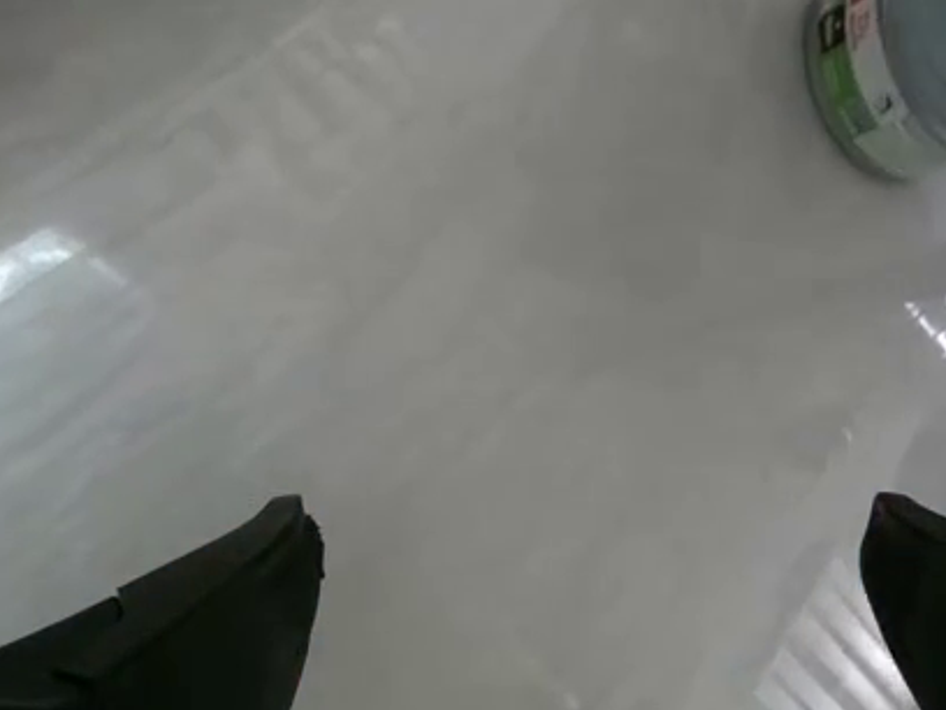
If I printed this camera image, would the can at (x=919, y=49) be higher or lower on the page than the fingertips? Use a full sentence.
In the camera image, the can at (x=919, y=49) appears higher than the fingertips.

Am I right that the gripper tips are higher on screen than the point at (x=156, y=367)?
No.

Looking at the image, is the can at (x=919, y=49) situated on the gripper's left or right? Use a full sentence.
Relative to the end effector, the can at (x=919, y=49) falls on the right.

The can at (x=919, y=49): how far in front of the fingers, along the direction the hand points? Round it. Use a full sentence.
The remaining forward travel before the fingers are even with the can at (x=919, y=49) is 0.18 meters.

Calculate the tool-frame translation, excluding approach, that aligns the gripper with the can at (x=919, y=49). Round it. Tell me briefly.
Move 0.12 meters to the right and 0.08 meters up.

